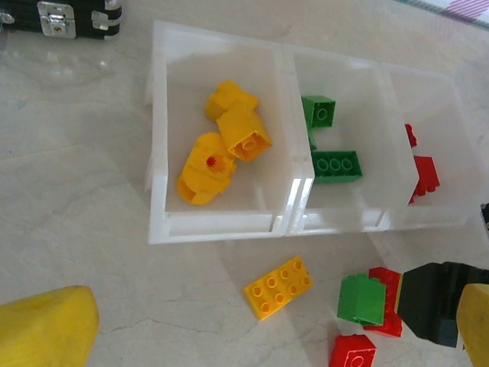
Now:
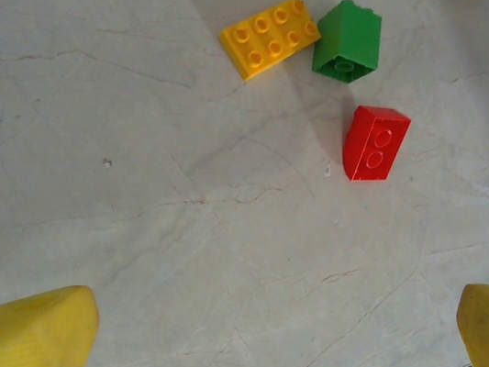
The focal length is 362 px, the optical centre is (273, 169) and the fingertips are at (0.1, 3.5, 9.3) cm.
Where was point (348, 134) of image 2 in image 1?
[332, 354]
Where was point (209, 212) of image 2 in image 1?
out of view
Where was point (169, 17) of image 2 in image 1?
[207, 283]
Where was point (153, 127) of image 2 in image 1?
out of view
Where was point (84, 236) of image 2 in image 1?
out of view
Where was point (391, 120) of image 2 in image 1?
[361, 350]
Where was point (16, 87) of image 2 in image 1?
[109, 351]
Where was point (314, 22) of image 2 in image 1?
[309, 275]
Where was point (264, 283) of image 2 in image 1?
out of view
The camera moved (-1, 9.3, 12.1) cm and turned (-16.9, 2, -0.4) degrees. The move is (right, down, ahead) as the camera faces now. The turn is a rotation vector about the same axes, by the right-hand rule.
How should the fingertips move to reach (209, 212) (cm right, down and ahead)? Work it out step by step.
In image 1: out of view, so can't triangulate
Depth by eye ~ 20.8 cm
Right of the camera = (x - centre x) * depth / focal length = (209 - 273) * 20.8 / 362 = -3.7 cm
Down from the camera = (y - centre y) * depth / focal length = (212 - 169) * 20.8 / 362 = 2.5 cm
Offset = (right, down, depth) - fingertips = (-3.7, 2.5, 20.8) - (0.1, 3.5, 9.3) = (-3.8, -1.0, 11.5) cm
Is that point where the fingertips would close? no
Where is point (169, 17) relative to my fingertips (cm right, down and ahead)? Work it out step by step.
In image 1: (207, 283)
Lens distortion: small
Without the rotation = (207, 283) rotated by (16.9, -2, 0.4) degrees = (197, 173)
Shift in y = 173 - 17 = 156 px
Pixels from centre = 173 - 169 = 4 px
Depth = (focal length * move down - pixels from centre * move ahead) / shift = (362 * 9.3 - 4 * 12.1) / 156 = (3366.6 - 48.4) / 156 = 3318.2 / 156 = 21.3 cm
Right of the camera = (x - centre x) * depth / focal length = (169 - 273) * 21.3 / 362 = -6.1 cm
Down from the camera = (y - centre y) * depth / focal length = (17 - 169) * 21.3 / 362 = -8.9 cm
Offset = (right, down, depth) - fingertips = (-6.1, -8.9, 21.3) - (0.1, 3.5, 9.3) = (-6.2, -12.4, 12.0) cm
Is that point where the fingertips would close? no
